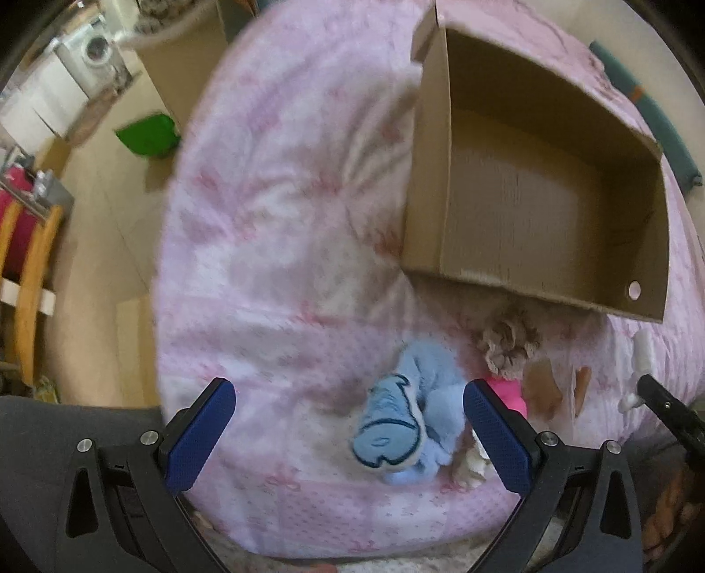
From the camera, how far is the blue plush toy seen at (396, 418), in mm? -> Roughly 136 millimetres.
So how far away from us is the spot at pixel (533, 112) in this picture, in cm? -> Maybe 16.8 centimetres.
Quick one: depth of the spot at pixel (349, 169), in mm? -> It's roughly 234 millimetres from the lens.
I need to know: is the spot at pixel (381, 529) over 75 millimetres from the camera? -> yep
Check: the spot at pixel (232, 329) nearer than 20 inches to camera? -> yep
